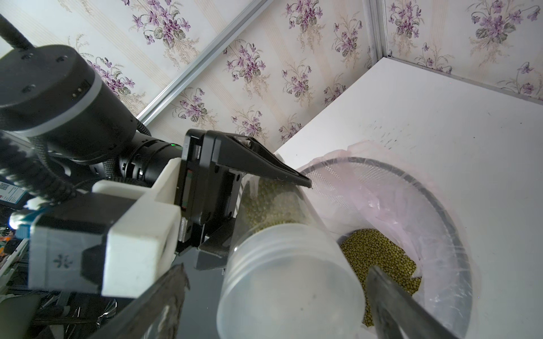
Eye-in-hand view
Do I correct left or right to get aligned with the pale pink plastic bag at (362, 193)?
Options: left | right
right
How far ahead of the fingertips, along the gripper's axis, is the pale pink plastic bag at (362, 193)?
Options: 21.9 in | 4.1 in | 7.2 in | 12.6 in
7.2 in
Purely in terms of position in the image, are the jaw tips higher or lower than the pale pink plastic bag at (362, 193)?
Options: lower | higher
lower
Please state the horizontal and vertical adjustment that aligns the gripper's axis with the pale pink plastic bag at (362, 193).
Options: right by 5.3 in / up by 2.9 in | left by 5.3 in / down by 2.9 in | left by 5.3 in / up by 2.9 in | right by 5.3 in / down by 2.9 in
right by 5.3 in / down by 2.9 in
